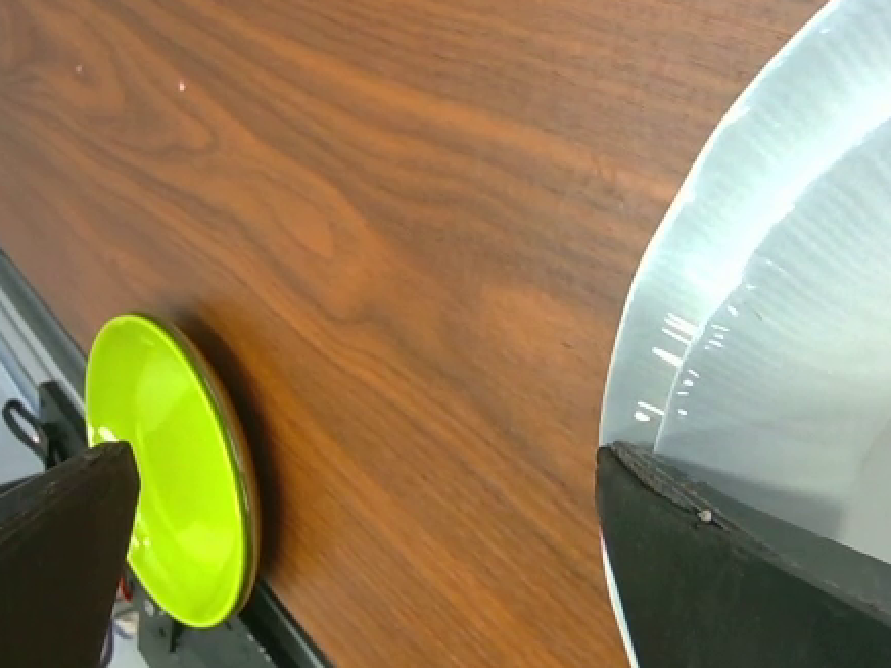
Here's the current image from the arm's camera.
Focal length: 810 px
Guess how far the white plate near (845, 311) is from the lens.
115 mm.
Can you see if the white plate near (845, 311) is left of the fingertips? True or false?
False.
